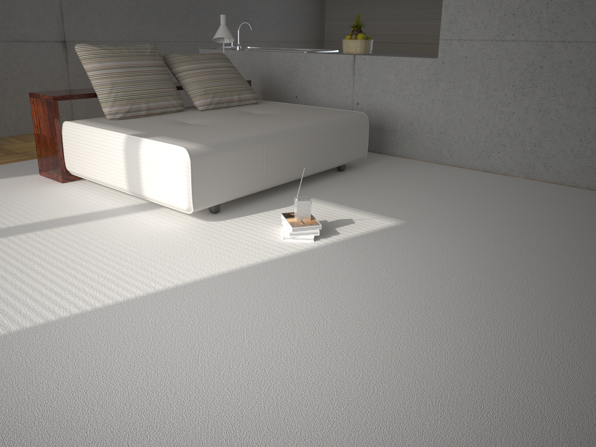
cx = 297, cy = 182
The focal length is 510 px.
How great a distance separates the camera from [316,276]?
2681 millimetres

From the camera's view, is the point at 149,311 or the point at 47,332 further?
the point at 149,311

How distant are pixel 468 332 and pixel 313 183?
2328 mm

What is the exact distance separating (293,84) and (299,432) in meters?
4.86

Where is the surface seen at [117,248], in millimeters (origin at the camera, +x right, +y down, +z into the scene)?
(-1046, 386, 2987)

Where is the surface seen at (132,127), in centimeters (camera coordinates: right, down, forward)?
(-124, -41, 387)

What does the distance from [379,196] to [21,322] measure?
2623 millimetres

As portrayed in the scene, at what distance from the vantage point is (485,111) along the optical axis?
4.72 metres

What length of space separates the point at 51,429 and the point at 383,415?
1061mm

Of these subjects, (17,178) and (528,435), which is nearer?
(528,435)

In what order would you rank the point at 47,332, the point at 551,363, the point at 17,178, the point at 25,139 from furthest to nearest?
the point at 25,139 > the point at 17,178 > the point at 47,332 > the point at 551,363

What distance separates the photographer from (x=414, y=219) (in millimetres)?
3541

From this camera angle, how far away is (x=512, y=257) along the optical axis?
2.94m

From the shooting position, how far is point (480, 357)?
79.4 inches

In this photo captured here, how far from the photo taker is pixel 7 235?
316 cm

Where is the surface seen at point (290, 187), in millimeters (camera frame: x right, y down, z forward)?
(-60, 39, 4245)

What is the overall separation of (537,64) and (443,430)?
3613 millimetres

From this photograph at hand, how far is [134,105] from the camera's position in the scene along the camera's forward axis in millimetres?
4268

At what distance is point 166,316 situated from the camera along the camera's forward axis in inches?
89.6

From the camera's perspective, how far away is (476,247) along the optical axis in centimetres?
307

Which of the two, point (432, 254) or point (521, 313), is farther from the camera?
point (432, 254)

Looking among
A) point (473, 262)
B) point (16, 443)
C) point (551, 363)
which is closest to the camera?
point (16, 443)

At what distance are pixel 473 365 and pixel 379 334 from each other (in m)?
0.38
